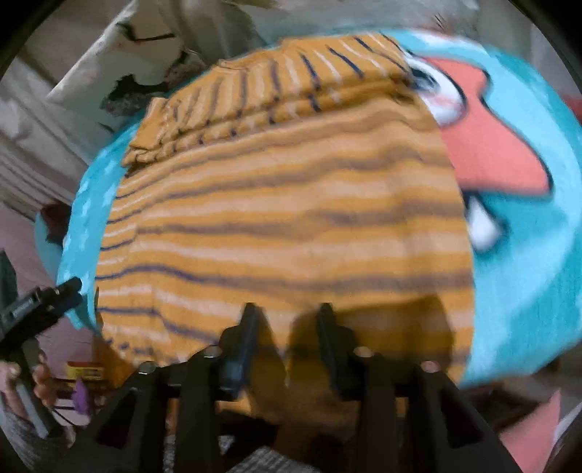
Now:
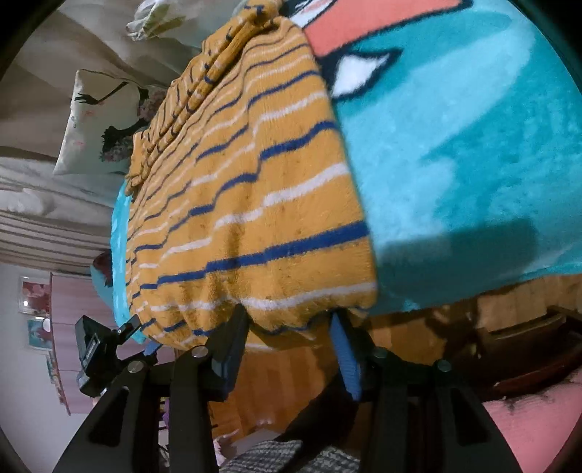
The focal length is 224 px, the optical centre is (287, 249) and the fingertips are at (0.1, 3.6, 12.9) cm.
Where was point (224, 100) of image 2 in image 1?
[352, 154]
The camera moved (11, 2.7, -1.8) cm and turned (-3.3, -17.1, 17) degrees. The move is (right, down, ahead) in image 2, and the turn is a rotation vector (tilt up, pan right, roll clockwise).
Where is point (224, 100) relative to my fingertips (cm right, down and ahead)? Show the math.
In image 1: (352, 154)
Lens distortion: too large to triangulate
Estimated depth ≈ 14.7 cm
Right of the camera ≈ -5.1 cm
Down from the camera ≈ -12.1 cm
Offset = (right, down, depth) - fingertips = (-5.1, -12.1, 14.7) - (0.1, 3.6, 12.9) = (-5.2, -15.7, 1.8) cm
Would the fingertips close on that exact spot? no
